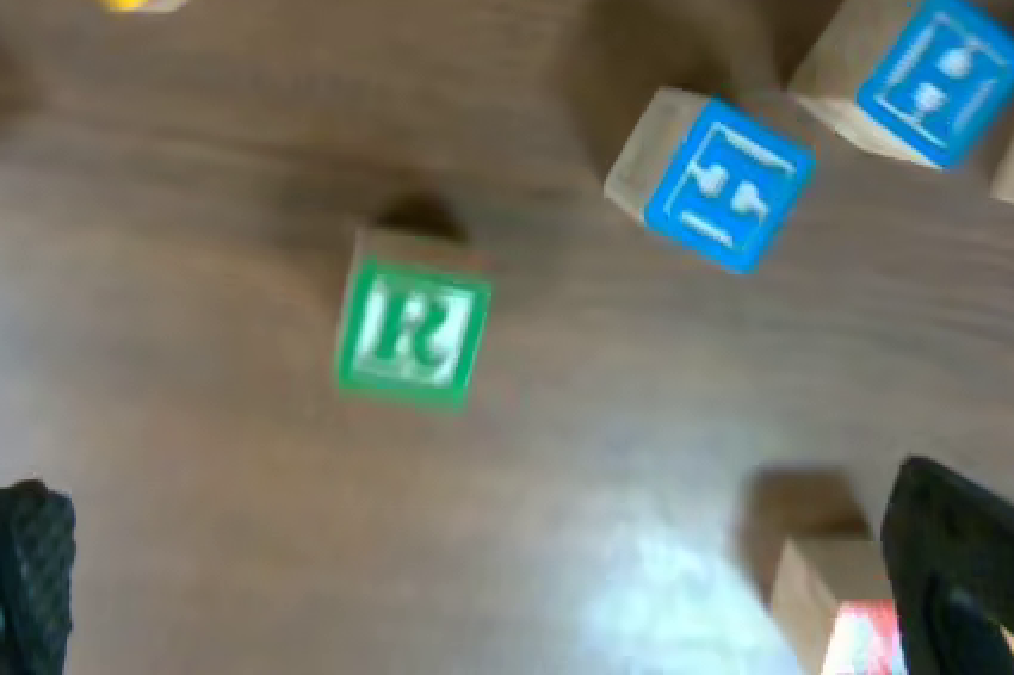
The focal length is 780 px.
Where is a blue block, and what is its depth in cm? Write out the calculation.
Location: (943, 87)
Edge pixels: (899, 141), (989, 20)
Span in the image = √((989 − 899)² + (141 − 20)²) = 151 px
Physical span ≈ 3.1 cm
Depth = focal length × physical span / span in the image = 780 × 3.1 / 151 = 16.0 cm
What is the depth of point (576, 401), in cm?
21.4
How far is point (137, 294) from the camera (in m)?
0.195
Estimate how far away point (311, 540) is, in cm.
21.9
